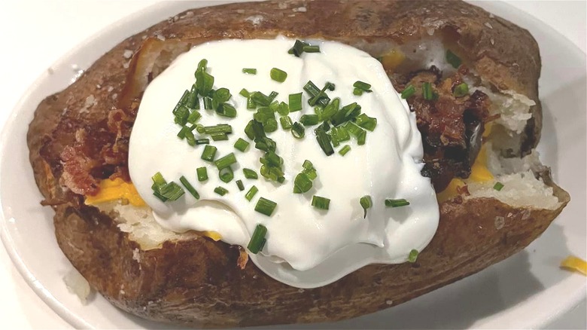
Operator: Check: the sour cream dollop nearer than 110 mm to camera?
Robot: no
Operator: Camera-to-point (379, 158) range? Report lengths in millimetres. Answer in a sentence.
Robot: Measured from the camera, point (379, 158) is 219 mm away.
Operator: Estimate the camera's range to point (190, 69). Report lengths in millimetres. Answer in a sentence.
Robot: The photo places point (190, 69) at a depth of 235 mm.
